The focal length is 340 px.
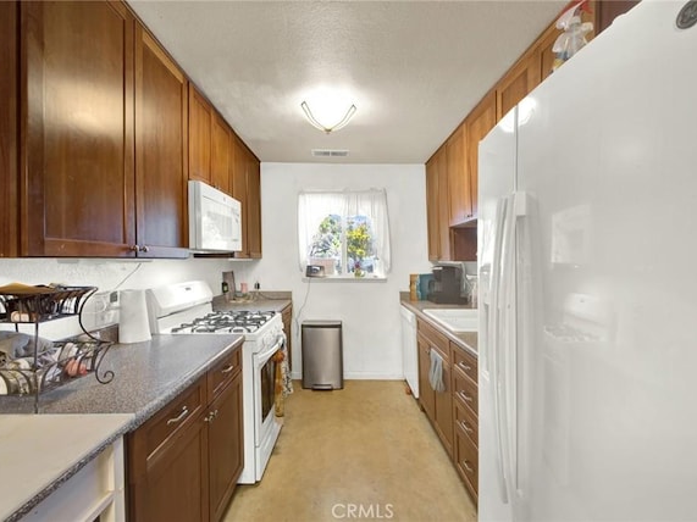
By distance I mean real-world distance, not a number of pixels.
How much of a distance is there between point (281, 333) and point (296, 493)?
1.05m

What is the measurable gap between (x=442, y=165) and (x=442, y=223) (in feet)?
1.80

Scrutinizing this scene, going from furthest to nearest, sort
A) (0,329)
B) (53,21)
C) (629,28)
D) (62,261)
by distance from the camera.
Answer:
(62,261) → (0,329) → (53,21) → (629,28)

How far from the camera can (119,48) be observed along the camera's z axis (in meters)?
1.34

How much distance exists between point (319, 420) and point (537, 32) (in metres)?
2.91

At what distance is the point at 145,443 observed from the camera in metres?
1.02

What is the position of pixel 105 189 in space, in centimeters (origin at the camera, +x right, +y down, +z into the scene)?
(-92, -27, 125)

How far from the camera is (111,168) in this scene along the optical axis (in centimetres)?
129

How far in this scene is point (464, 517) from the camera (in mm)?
1782

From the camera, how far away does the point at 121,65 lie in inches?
53.3

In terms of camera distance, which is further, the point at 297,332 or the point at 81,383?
the point at 297,332

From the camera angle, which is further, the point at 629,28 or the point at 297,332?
the point at 297,332

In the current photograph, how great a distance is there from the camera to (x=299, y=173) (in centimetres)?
375

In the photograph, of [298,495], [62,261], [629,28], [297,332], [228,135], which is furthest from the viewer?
[297,332]

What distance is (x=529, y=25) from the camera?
5.10 ft

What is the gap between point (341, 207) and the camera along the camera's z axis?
3749mm

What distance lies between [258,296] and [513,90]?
2951mm

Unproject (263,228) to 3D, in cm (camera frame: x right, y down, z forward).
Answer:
(-96, -36, 375)

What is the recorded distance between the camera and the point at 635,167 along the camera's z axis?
0.60 m

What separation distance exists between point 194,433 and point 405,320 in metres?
2.40

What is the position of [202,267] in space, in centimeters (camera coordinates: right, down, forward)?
(-130, 6, 295)

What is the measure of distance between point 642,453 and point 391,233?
10.7 ft

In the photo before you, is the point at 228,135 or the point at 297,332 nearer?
the point at 228,135
